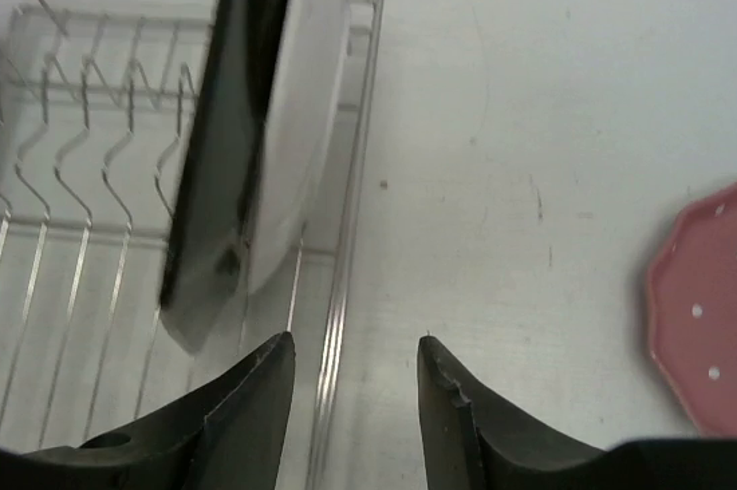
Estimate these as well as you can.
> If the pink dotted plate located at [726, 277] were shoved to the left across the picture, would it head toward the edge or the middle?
The middle.
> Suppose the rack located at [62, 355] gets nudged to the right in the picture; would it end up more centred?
Yes.
